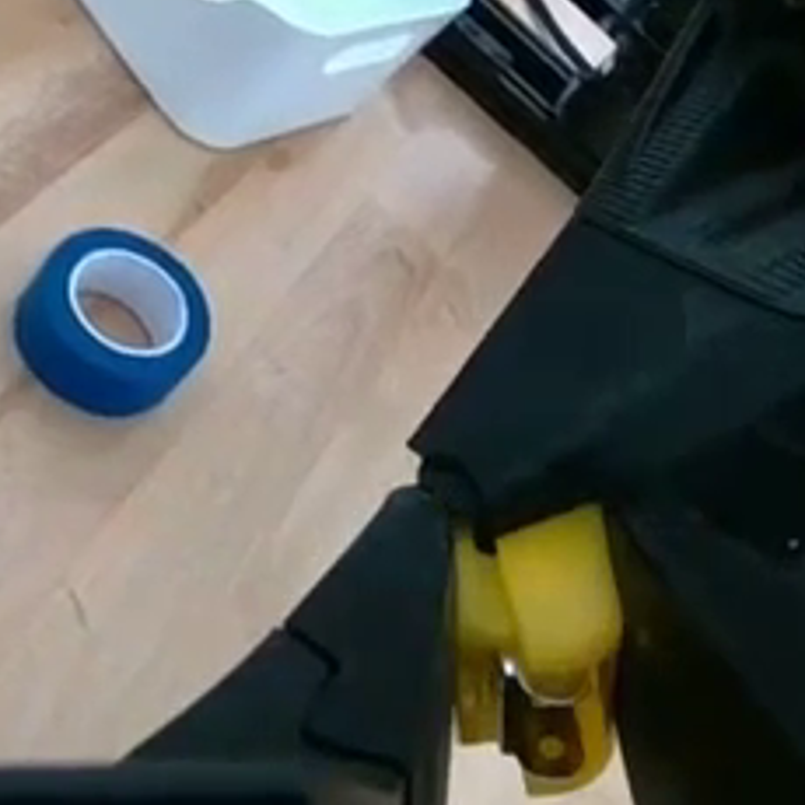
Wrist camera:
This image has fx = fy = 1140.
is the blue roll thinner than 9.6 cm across yes
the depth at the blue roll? 36.5 cm from the camera.
